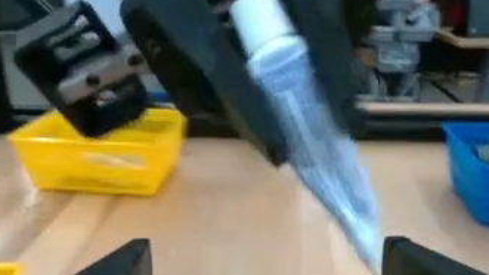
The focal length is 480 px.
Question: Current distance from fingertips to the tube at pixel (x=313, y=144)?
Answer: 3.5 centimeters

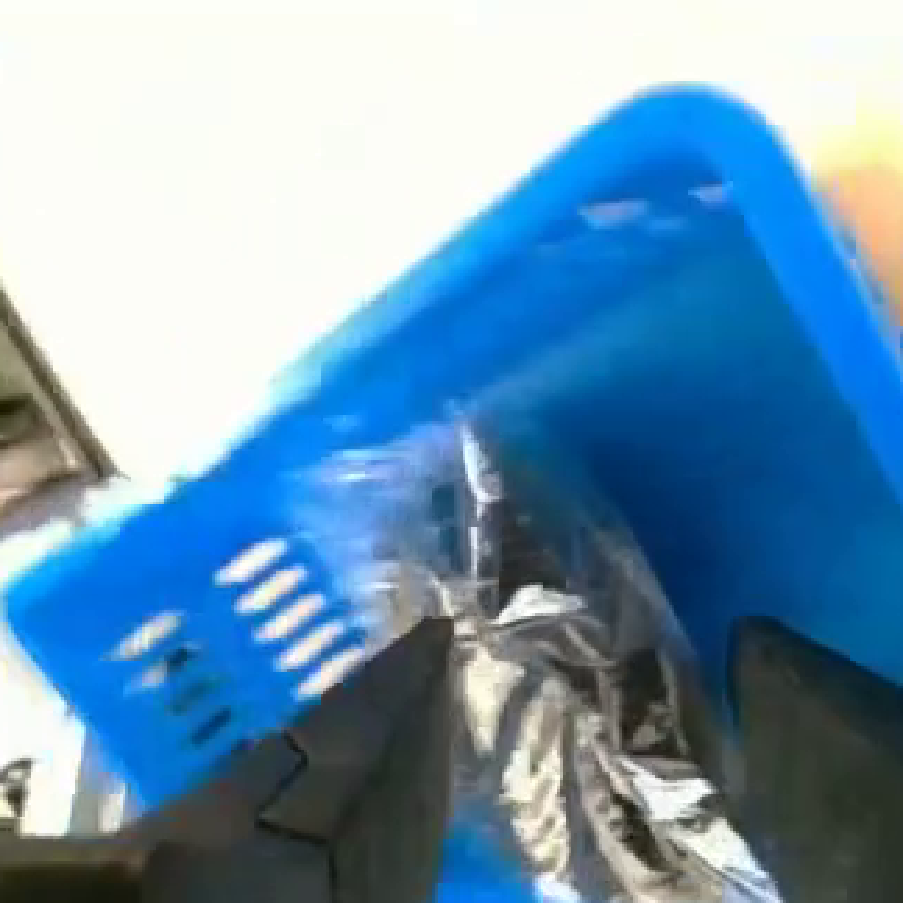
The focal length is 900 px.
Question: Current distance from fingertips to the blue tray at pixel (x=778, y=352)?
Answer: 5.4 centimeters

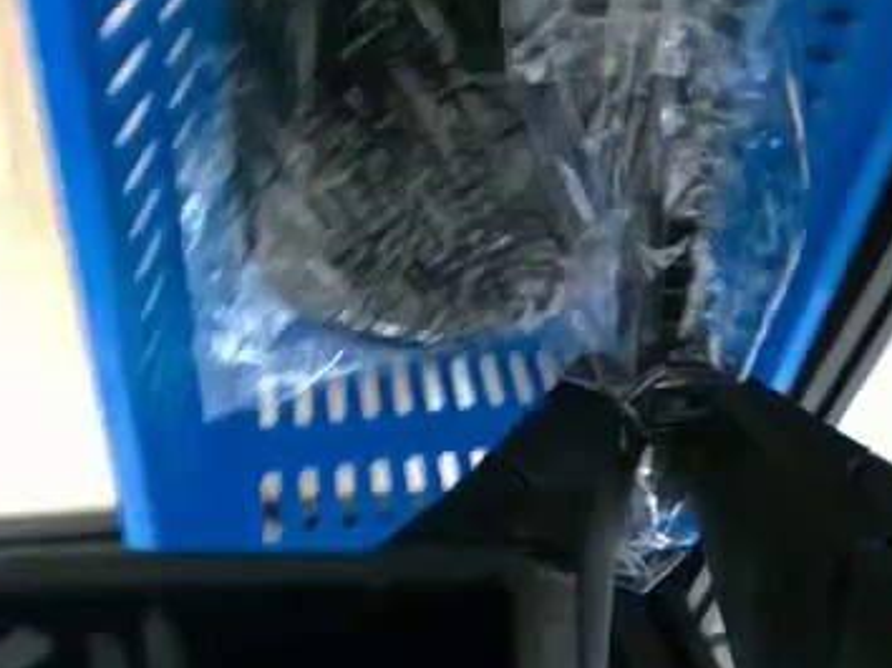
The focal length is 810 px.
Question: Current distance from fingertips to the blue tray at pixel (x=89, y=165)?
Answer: 7.2 centimeters

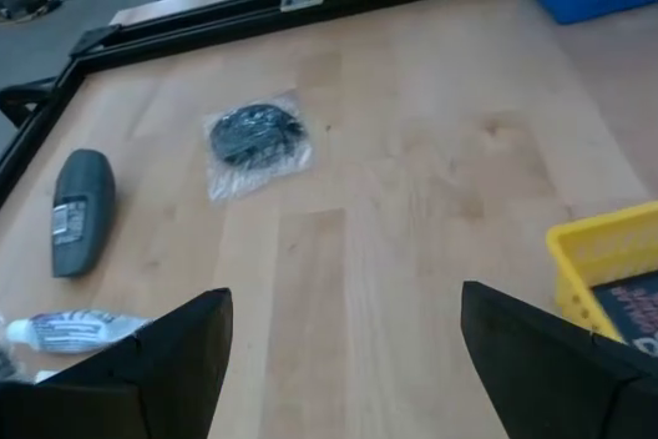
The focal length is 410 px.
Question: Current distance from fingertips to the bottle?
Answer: 28.3 centimeters

